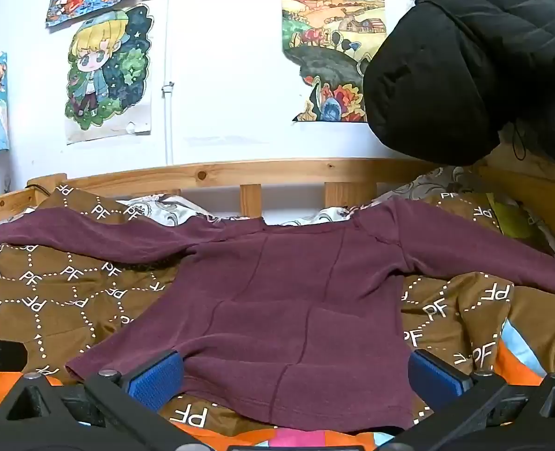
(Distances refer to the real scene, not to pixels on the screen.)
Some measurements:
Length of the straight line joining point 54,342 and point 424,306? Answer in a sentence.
My estimate is 0.473 m.
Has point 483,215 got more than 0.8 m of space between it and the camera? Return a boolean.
false
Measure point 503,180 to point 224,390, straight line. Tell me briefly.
approx 0.668 m
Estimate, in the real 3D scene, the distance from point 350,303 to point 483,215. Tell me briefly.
~0.264 m
